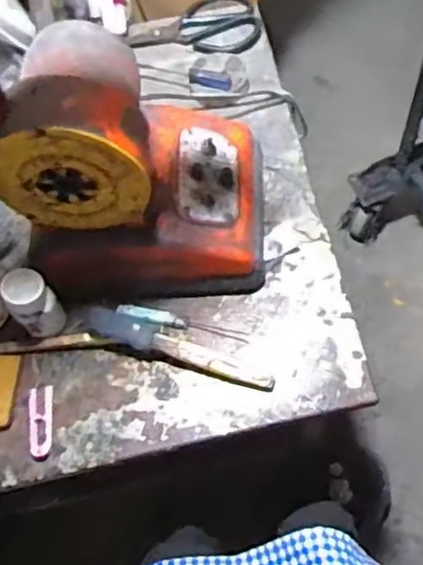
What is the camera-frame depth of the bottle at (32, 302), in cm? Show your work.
Opposite edges: (9, 271), (55, 335)
True span parallel to the image plane ~ 7.6 cm
Span in the image = sqrt((55 - 9)**2 + (335 - 271)**2) = 79 px
Focal length ~ 630 px
Distance = focal length * true span / span in the image = 630 * 7.6 / 79 = 60.6 cm
